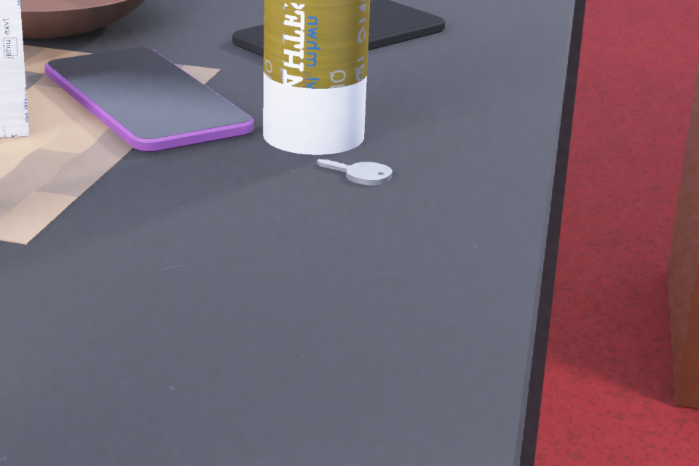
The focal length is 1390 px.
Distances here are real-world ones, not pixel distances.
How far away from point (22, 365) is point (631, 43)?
11.119 feet

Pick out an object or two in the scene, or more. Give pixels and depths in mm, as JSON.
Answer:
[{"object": "key", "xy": [361, 171], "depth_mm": 773}]

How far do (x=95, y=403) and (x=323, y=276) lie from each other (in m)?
0.147

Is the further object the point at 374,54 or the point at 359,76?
the point at 374,54

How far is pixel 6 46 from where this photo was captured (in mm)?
782

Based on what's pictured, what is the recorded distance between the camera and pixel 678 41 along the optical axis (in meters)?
3.831

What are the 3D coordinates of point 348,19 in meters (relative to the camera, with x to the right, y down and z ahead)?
(-0.001, -0.118, 0.773)

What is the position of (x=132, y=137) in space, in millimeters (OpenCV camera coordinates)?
(-124, -55, 795)

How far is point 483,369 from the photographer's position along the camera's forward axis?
1.943 feet

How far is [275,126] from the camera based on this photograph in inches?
31.65

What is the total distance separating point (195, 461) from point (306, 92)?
31.1 centimetres

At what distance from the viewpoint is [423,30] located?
3.306 feet

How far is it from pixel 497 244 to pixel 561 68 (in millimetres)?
289

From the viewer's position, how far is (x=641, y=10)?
4089 mm

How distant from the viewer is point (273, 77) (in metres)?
0.793

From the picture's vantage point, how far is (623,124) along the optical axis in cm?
323.3

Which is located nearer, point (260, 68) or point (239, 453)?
point (239, 453)

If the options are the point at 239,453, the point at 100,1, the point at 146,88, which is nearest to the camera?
the point at 239,453
